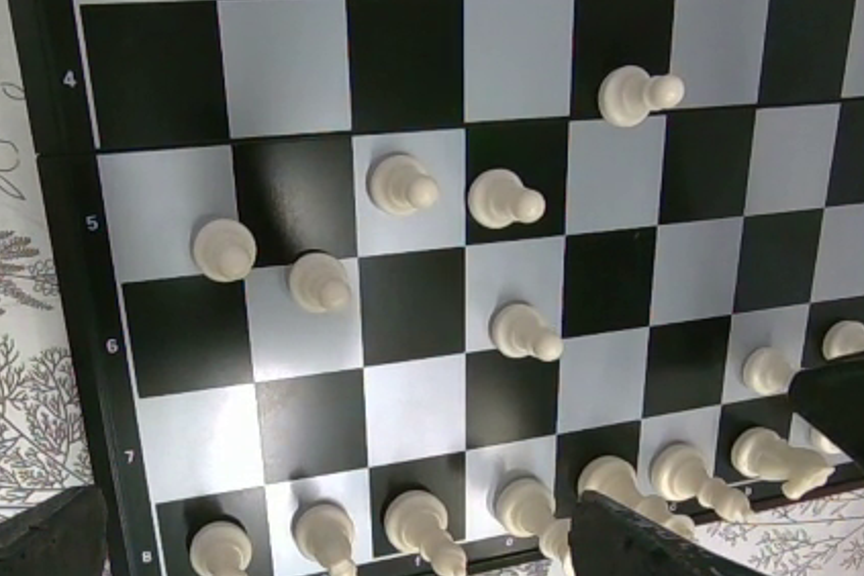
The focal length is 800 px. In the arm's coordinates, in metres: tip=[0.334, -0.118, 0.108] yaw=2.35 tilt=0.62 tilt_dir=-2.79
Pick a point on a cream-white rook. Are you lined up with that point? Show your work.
Cream-white rook: at (401, 186)
Going straight down, the gripper lands at: (252, 388)
Offset right in the picture ≈ 0.036 m
Offset up in the picture ≈ 0.055 m
Picture right, in the arm's axes = (cos(yaw), sin(yaw)) = (cos(2.35), sin(2.35)) = (-0.703, 0.711)
Picture up, in the arm's axes = (-sin(yaw), cos(yaw)) = (-0.711, -0.703)
Move = offset right × picture right + offset up × picture up = 0.036 × (-0.703, 0.711) + 0.055 × (-0.711, -0.703) = (-0.064, -0.013) m
Goal = tip + move = (0.334, -0.118) + (-0.064, -0.013) = (0.270, -0.131) m
Distance to move = √((-0.064)² + (-0.013)²) = 0.065 m
Lined up (within 0.02 m)? 0.065 ≥ 0.02, so no
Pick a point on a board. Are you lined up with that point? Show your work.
Board: at (227, 60)
Going straight down, the gripper lands at: (252, 388)
Offset right in the picture ≈ -0.005 m
Offset up in the picture ≈ 0.084 m
Picture right, in the arm's axes = (cos(yaw), sin(yaw)) = (cos(2.35), sin(2.35)) = (-0.703, 0.711)
Picture up, in the arm's axes = (-sin(yaw), cos(yaw)) = (-0.711, -0.703)
Move = offset right × picture right + offset up × picture up = -0.005 × (-0.703, 0.711) + 0.084 × (-0.711, -0.703) = (-0.056, -0.063) m
Goal = tip + move = (0.334, -0.118) + (-0.056, -0.063) = (0.278, -0.181) m
Distance to move = √((-0.056)² + (-0.063)²) = 0.084 m
Lined up (within 0.02 m)? 0.084 ≥ 0.02, so no
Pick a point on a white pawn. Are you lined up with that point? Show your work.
White pawn: at (499, 203)
Going straight down, the gripper lands at: (252, 388)
Offset right in the picture ≈ 0.066 m
Offset up in the picture ≈ 0.051 m
Picture right, in the arm's axes = (cos(yaw), sin(yaw)) = (cos(2.35), sin(2.35)) = (-0.703, 0.711)
Picture up, in the arm's axes = (-sin(yaw), cos(yaw)) = (-0.711, -0.703)
Move = offset right × picture right + offset up × picture up = 0.066 × (-0.703, 0.711) + 0.051 × (-0.711, -0.703) = (-0.083, 0.011) m
Goal = tip + move = (0.334, -0.118) + (-0.083, 0.011) = (0.251, -0.107) m
Distance to move = √((-0.083)² + 0.011²) = 0.084 m
Lined up (within 0.02 m)? 0.084 ≥ 0.02, so no
